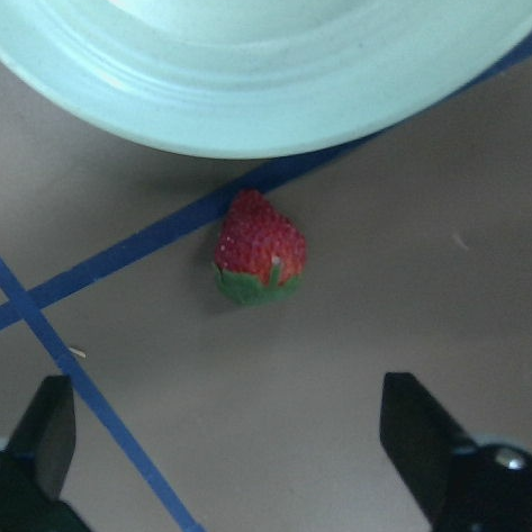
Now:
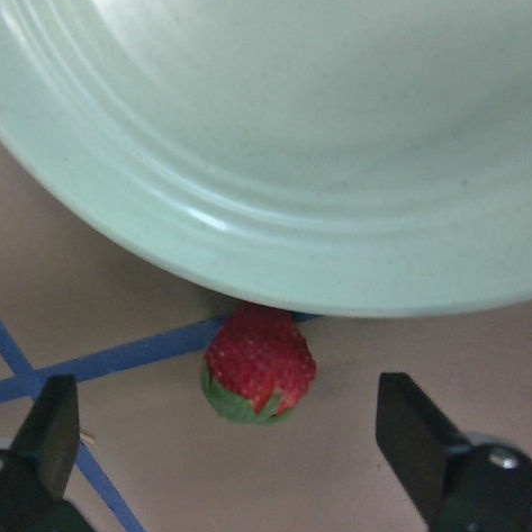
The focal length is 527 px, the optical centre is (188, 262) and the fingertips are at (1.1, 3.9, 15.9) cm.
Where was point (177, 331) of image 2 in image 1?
[167, 218]
